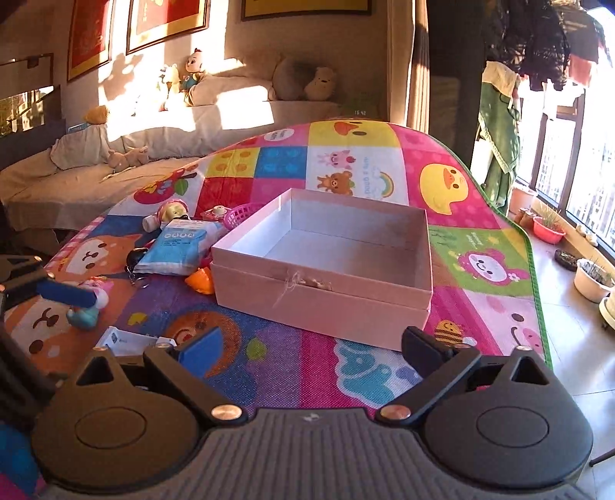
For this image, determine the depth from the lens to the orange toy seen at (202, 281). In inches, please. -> 10.7
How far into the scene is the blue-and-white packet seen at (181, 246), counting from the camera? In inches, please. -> 12.3
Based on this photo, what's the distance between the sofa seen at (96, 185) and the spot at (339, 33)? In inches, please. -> 53.0
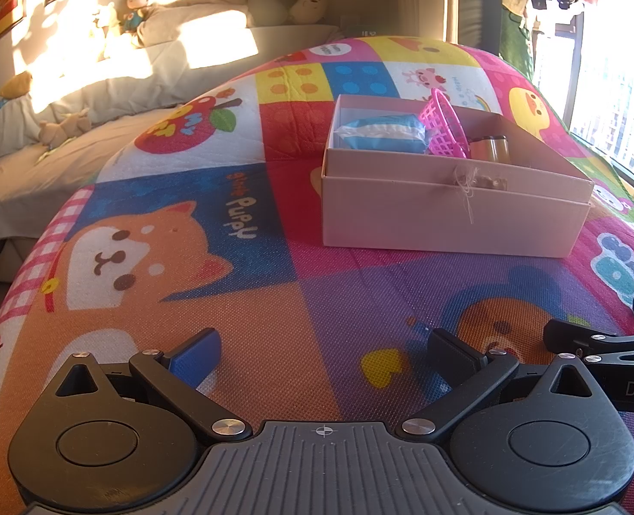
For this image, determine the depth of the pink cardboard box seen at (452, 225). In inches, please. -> 7.6
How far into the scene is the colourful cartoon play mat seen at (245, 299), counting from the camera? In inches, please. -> 7.1
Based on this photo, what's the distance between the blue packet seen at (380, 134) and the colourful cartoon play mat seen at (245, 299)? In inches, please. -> 6.3
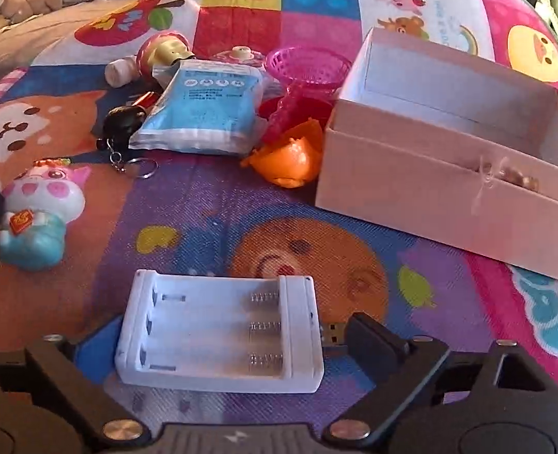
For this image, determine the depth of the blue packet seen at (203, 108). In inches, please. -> 9.1
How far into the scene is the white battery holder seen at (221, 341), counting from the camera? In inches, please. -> 4.8
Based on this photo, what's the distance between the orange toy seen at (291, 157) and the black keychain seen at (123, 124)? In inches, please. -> 4.6
